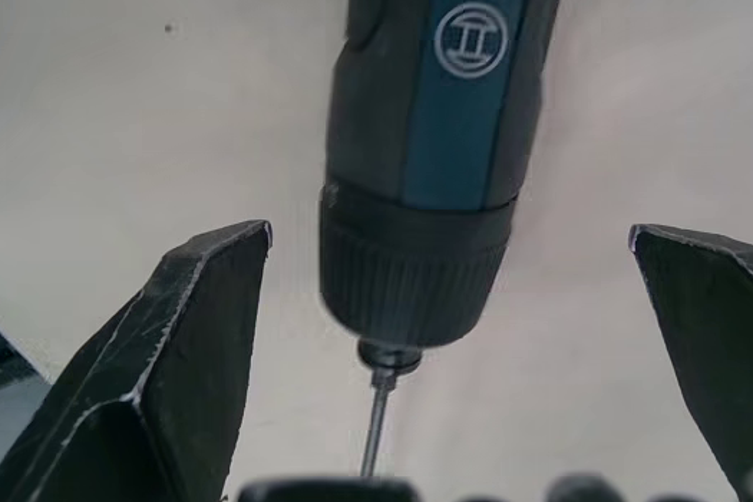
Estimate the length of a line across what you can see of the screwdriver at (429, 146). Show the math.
True span ≈ 3.5 cm
Edge pixels: (328, 132), (526, 161)
Apparent span = √((526 - 328)² + (161 - 132)²) = 200 px
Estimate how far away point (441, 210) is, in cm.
9.5
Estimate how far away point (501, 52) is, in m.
0.09
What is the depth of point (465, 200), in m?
0.10
